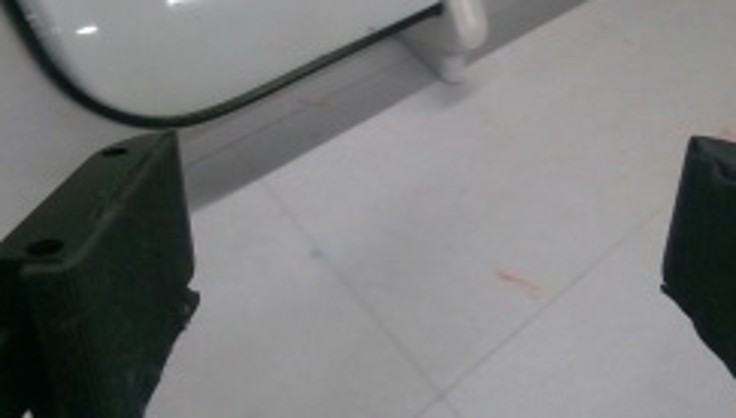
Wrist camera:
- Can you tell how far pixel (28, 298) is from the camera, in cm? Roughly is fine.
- The distance from the camera to pixel (28, 298) is 7 cm.
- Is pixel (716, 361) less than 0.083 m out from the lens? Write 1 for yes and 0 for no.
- 0
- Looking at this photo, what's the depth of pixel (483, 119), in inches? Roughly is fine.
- From where the picture was taken, pixel (483, 119) is about 9 in away.
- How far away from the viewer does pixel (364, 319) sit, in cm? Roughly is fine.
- In camera coordinates, pixel (364, 319) has a depth of 17 cm.
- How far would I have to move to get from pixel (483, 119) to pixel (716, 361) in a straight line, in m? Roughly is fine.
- Measured in 3D, the distance from pixel (483, 119) to pixel (716, 361) is 0.10 m.
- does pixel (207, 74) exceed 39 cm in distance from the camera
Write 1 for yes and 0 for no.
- 0
